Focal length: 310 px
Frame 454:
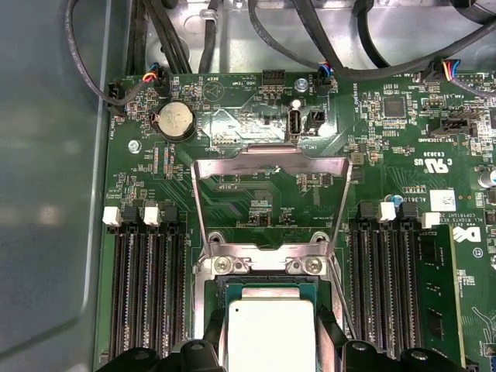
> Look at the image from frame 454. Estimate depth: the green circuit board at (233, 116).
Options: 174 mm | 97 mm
174 mm
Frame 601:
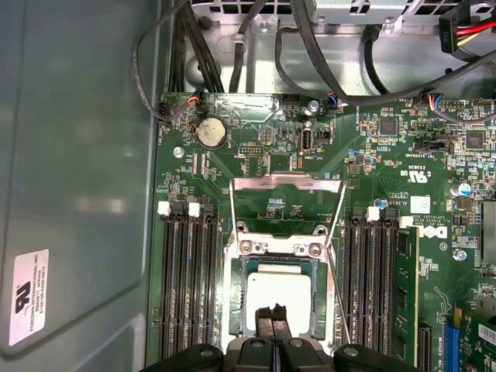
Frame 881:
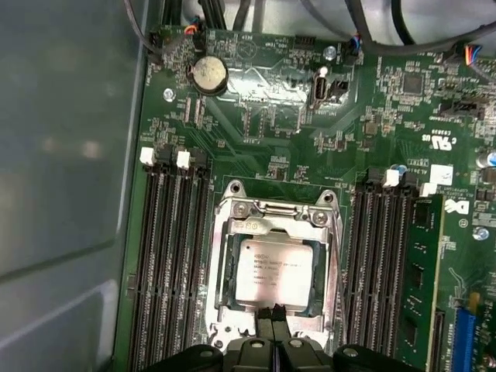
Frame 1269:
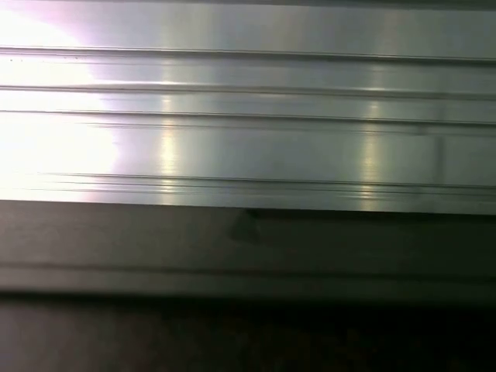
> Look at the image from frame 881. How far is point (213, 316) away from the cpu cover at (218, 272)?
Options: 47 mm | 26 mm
26 mm
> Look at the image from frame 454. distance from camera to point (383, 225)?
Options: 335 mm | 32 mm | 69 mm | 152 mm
152 mm
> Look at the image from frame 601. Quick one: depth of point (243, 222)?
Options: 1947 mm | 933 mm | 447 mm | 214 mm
214 mm
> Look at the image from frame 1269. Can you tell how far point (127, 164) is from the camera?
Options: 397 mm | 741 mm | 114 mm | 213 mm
213 mm
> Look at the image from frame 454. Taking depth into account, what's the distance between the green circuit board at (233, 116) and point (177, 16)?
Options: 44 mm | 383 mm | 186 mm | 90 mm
90 mm
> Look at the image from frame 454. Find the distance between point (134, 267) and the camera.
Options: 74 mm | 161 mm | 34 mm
161 mm
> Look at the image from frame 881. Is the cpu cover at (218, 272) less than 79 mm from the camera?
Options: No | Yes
No
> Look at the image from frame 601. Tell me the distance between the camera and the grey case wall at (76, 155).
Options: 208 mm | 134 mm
134 mm
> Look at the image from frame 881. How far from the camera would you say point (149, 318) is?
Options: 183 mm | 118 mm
183 mm
